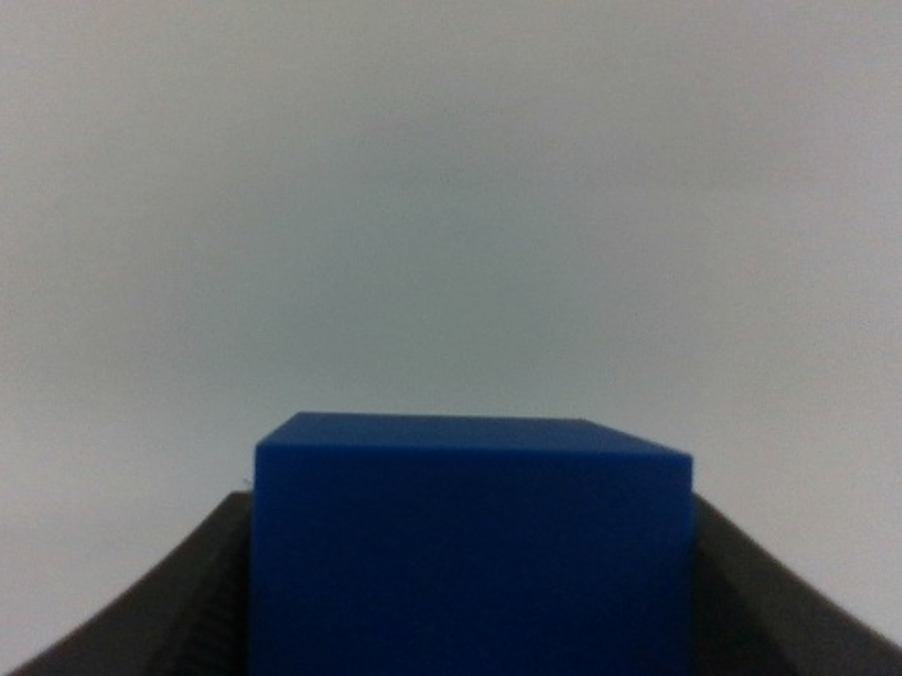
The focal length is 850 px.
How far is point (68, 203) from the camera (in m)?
0.30
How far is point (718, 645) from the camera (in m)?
0.10
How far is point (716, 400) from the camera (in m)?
0.30
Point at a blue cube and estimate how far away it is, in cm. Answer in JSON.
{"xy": [472, 547], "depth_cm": 10.7}
